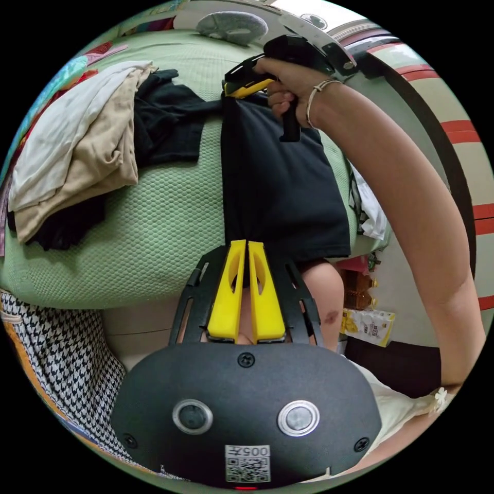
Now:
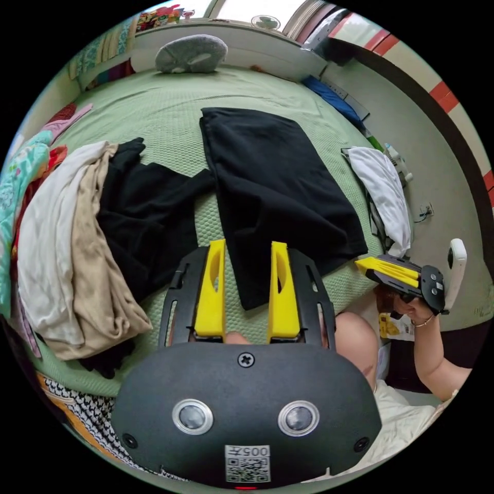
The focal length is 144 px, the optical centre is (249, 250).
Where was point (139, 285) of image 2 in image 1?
[142, 151]
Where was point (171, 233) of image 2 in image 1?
[181, 128]
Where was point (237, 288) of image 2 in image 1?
[222, 184]
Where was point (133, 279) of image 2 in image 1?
[139, 144]
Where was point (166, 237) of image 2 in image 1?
[176, 129]
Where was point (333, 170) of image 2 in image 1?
[325, 144]
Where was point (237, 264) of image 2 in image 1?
[227, 165]
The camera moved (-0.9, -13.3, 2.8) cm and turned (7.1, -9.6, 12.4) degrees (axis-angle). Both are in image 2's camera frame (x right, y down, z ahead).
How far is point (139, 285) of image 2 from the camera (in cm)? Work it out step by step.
In image 1: (142, 151)
Lens distortion: too large to triangulate
Estimated depth ≈ 15.1 cm
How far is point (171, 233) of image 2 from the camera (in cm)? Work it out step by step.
In image 1: (181, 128)
Lens distortion: too large to triangulate
Estimated depth ≈ 19.2 cm
